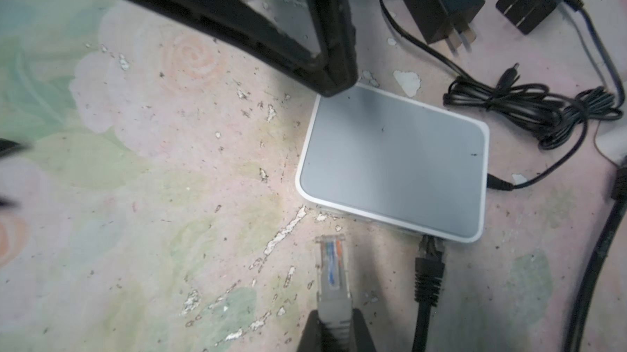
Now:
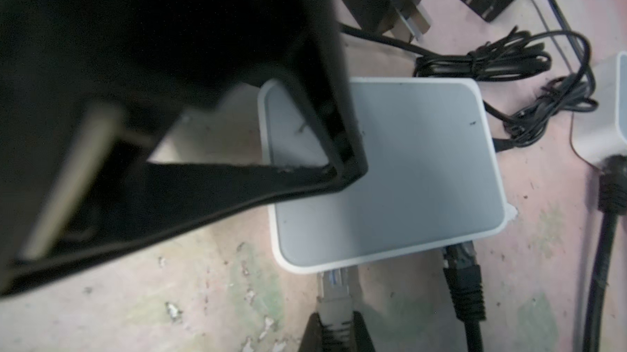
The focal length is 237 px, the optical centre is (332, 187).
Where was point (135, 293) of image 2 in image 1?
[246, 157]
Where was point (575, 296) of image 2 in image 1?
[576, 267]
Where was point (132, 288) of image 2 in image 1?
[245, 153]
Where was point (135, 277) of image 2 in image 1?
[247, 148]
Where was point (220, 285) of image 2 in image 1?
[293, 167]
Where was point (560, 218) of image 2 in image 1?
[571, 200]
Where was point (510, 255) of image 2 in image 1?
[514, 214]
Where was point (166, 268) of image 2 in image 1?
[265, 148]
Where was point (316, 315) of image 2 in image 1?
on the gripper
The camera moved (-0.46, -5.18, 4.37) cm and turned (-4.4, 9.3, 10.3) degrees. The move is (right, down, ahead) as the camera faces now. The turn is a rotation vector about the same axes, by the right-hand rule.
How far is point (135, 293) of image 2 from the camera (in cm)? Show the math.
Same point in image 1: (246, 157)
Lens distortion: small, but non-square pixels can throw off triangulation
Depth by eye ≈ 8.6 cm
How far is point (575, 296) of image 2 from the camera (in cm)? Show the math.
Same point in image 1: (576, 267)
Lens distortion: small, but non-square pixels can throw off triangulation
Depth by eye ≈ 14.0 cm
